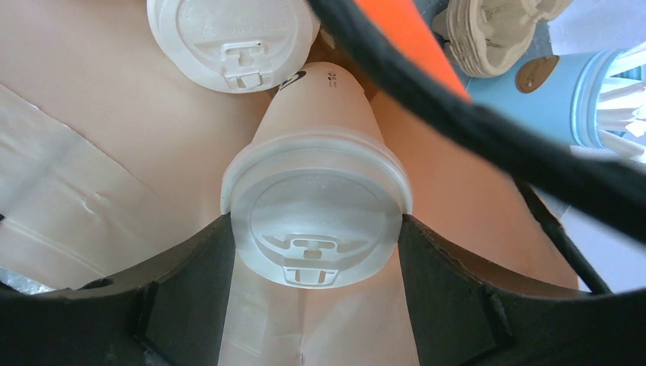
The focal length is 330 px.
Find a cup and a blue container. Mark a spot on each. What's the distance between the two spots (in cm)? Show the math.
Cup: at (317, 196), depth ≈ 13.2 cm
Blue container: at (554, 110), depth ≈ 36.1 cm
Offset in the image plane ≈ 27.4 cm
Depth offset = 36.1 - 13.2 = 22.9 cm
Straight-line distance = √(offset in the image plane² + depth offset²) = √(27.4² + 22.9²) = 35.7 cm
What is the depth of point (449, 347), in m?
0.09
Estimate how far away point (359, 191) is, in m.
0.13
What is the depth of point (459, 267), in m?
0.09
